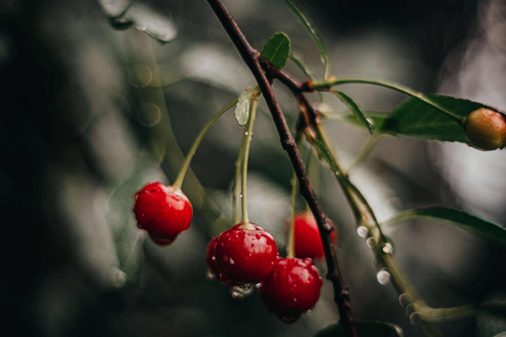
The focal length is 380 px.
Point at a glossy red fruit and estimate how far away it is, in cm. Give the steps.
Location: (246, 253)
Endpoints: (215, 254), (277, 253)
Size in the image = √((277 - 215)² + (254 - 253)²) = 62 px
True size ≈ 1.8 cm
Depth = focal length · true size / size in the image = 380 · 1.8 / 62 = 11.0 cm
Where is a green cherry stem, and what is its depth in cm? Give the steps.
Location: (390, 86)
Endpoints: (310, 84), (463, 117)
Size in the image = √((463 - 310)² + (117 - 84)²) = 157 px
True size ≈ 4.7 cm
Depth = focal length · true size / size in the image = 380 · 4.7 / 157 = 11.4 cm
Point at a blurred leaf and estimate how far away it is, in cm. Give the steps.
Location: (423, 119)
Endpoints: (343, 119), (486, 105)
Size in the image = √((486 - 343)² + (119 - 105)²) = 144 px
True size ≈ 4.7 cm
Depth = focal length · true size / size in the image = 380 · 4.7 / 144 = 12.4 cm
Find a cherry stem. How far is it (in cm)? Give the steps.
Location: (246, 158)
Endpoints: (243, 225), (253, 98)
Size in the image = √((253 - 243)² + (225 - 98)²) = 127 px
True size ≈ 3.9 cm
Depth = focal length · true size / size in the image = 380 · 3.9 / 127 = 11.7 cm
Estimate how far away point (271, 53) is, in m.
0.11
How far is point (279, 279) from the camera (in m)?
0.11
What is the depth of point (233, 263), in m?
0.10
